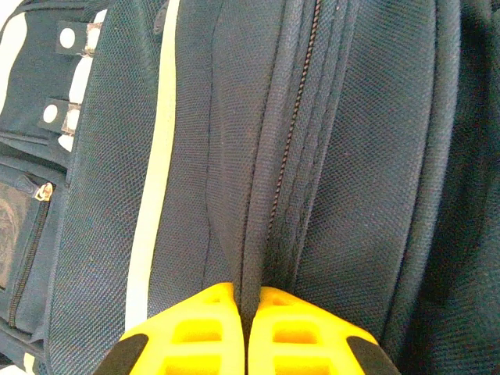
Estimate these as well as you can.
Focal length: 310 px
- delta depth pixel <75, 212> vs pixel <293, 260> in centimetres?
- 4.7 centimeters
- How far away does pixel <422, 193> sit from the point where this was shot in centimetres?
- 7.4 centimeters
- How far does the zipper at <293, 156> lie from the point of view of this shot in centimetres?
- 7.4 centimeters
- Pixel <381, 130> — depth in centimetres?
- 7.9 centimeters
